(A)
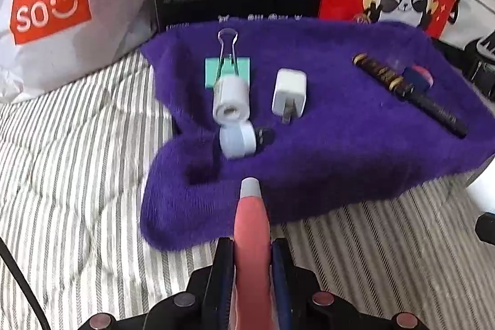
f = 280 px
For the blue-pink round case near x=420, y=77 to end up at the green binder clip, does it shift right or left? left
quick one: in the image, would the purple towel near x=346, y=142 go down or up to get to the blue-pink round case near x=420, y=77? up
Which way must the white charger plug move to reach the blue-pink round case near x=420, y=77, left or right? right
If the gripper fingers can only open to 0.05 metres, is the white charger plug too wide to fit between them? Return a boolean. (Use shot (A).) false
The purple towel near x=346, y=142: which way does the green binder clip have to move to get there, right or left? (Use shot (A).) right
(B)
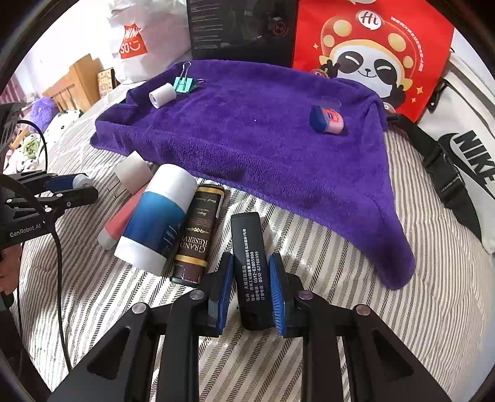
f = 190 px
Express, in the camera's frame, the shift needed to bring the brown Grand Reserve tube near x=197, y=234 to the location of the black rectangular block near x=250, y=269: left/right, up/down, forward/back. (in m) right 0.036 metres, then down 0.019 metres, then back 0.014 metres
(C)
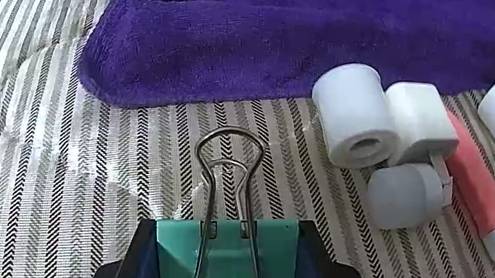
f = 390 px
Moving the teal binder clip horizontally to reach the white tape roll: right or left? right
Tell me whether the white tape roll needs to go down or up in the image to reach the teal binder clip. down
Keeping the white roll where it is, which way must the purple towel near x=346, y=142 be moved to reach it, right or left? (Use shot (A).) left
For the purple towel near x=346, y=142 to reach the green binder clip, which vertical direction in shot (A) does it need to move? up
